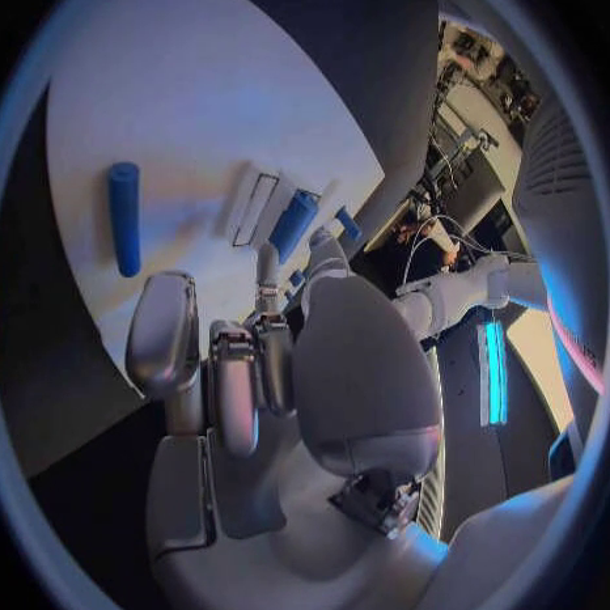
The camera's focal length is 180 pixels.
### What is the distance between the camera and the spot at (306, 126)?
Close to 103 millimeters.

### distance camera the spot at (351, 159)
171 millimeters.

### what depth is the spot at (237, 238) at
Roughly 127 millimeters.

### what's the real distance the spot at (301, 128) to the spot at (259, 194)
About 50 millimeters apart.

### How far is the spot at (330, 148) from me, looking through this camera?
The depth is 137 millimeters.

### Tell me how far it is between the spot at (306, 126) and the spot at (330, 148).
They're about 42 millimeters apart.

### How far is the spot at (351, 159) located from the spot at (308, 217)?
Approximately 95 millimeters.

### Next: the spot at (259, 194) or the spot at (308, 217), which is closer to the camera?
The spot at (259, 194) is in front.

